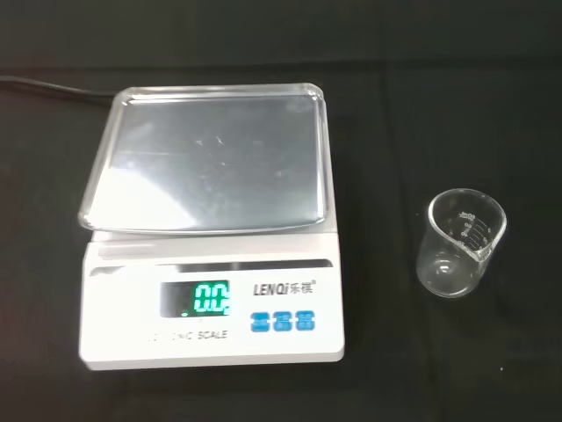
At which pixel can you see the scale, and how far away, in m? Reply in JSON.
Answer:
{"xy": [210, 229], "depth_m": 0.395}

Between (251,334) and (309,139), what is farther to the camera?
(309,139)

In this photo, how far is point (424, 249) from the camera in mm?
407

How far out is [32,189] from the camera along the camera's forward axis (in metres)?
0.508

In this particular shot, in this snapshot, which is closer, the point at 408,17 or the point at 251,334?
the point at 251,334

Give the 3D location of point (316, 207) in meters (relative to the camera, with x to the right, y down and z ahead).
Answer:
(0.024, -0.003, 0.397)

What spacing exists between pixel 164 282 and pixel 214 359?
2.60 inches

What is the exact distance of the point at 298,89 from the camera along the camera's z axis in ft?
1.568

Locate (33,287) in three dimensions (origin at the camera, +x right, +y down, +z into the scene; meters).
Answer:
(-0.204, 0.061, 0.442)

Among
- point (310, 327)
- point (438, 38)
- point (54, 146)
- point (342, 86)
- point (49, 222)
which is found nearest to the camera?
point (310, 327)

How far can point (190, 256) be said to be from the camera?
0.396 meters

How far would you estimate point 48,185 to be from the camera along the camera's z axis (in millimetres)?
510

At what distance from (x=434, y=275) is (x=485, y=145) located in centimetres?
17.7

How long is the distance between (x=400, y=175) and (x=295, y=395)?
23.0 cm

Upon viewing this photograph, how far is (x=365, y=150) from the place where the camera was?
1.728ft

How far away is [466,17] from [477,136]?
21.1 cm

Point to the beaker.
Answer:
(464, 244)

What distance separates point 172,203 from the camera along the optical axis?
40.9 cm

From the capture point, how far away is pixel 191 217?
401 millimetres
